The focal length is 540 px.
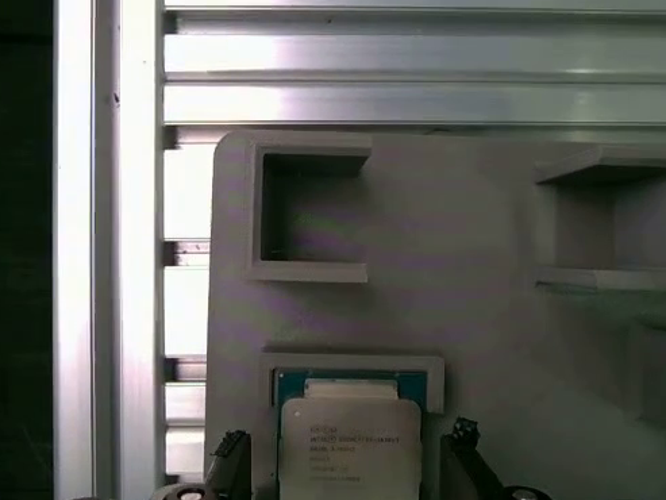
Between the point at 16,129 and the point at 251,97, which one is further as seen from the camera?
the point at 16,129

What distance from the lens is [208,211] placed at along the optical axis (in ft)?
0.60

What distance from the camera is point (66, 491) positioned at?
0.18 meters

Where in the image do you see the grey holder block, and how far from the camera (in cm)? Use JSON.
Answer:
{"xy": [477, 314], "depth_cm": 18.1}

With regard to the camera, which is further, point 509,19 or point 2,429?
point 2,429

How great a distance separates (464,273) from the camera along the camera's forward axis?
18.1 centimetres

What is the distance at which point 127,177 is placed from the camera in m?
0.18

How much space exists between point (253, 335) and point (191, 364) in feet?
0.08

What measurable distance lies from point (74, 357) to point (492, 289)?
0.470 feet

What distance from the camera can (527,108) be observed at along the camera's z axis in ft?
0.62

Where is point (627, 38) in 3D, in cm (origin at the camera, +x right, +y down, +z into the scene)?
(10.5, -7.5, 19.1)

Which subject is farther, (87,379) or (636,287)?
(87,379)

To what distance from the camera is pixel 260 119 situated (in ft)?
0.60

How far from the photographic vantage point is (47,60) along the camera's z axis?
98.0 centimetres

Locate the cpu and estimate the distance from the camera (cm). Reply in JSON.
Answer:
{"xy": [349, 461], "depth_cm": 16.3}

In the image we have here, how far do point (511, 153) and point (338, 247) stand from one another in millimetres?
66

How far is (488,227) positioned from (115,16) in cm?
14.8

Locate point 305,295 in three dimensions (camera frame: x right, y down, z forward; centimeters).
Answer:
(-0.9, 1.5, 17.9)

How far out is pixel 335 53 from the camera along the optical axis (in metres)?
0.19
